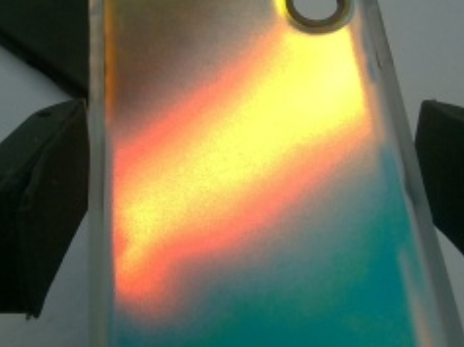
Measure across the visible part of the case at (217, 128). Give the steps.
True size ≈ 6.4 cm
Opposite edges: (89, 128), (408, 128)
Apparent size = 408 - 89 = 319 px
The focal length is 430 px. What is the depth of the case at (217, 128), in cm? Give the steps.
Depth = focal length · true size / apparent size = 430 · 6.4 / 319 = 8.6 cm
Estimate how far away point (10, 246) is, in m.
0.067
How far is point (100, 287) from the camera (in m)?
0.077
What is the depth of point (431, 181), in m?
0.093
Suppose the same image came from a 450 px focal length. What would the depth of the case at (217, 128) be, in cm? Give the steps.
Depth = focal length · true size / apparent size = 450 · 6.4 / 319 = 9.0 cm
